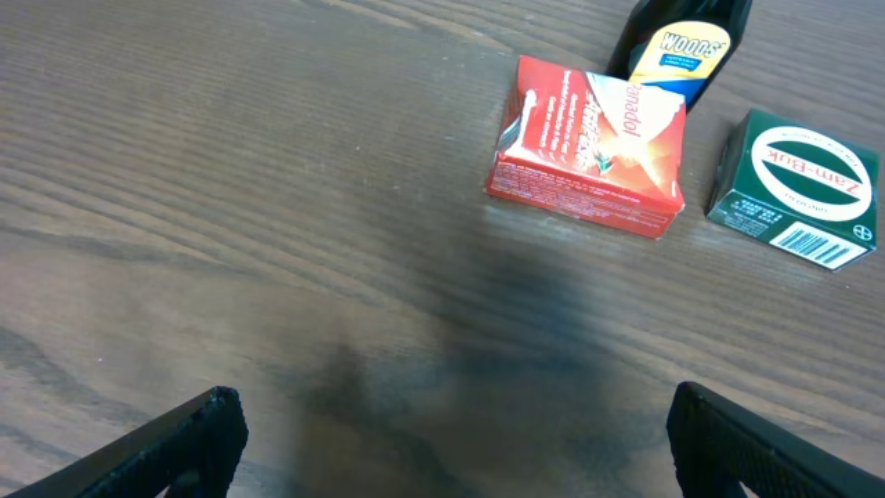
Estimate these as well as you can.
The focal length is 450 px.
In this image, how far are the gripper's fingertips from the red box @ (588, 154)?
About 14.4 cm.
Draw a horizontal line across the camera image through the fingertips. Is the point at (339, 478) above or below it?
Below.
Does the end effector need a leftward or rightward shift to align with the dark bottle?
Right.
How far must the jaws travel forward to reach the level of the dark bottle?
About 15.4 cm.
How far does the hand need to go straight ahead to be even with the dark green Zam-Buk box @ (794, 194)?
About 12.6 cm.
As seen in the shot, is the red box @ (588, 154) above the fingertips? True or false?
True.
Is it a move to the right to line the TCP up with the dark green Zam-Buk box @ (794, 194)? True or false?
True.
